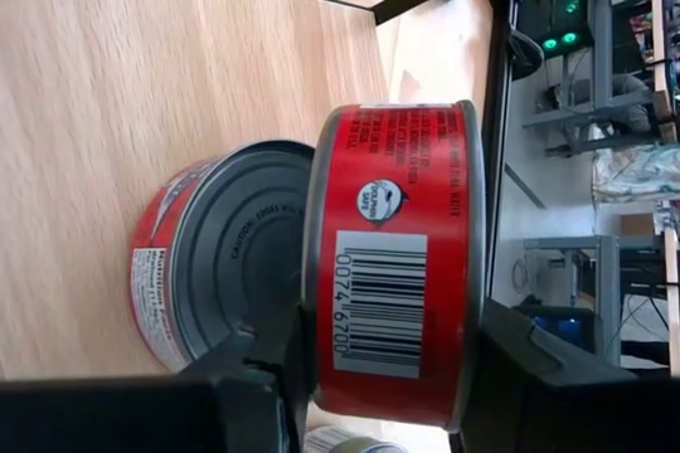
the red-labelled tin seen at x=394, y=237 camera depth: 76 millimeters
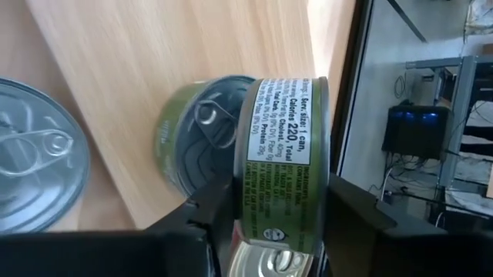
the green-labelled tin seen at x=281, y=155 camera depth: 89 millimeters
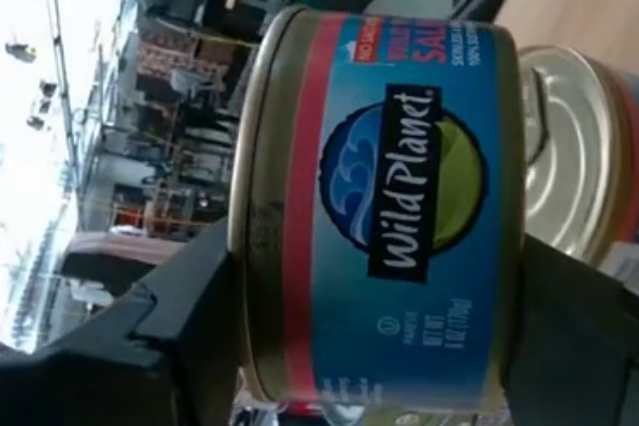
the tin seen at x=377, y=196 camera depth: 87 millimeters
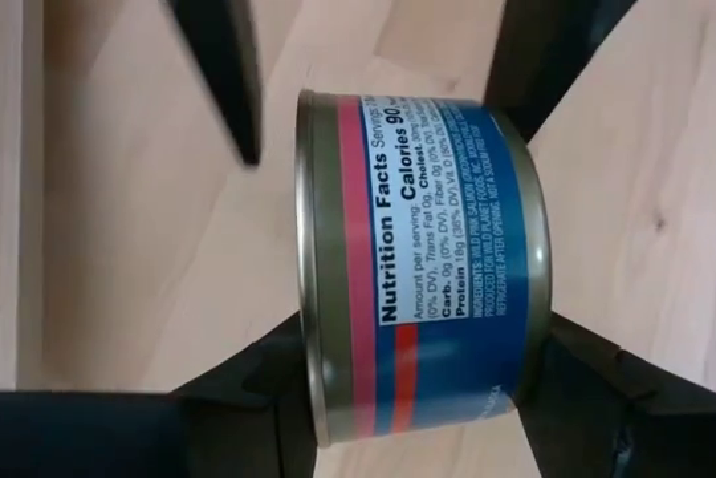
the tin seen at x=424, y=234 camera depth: 75 millimeters
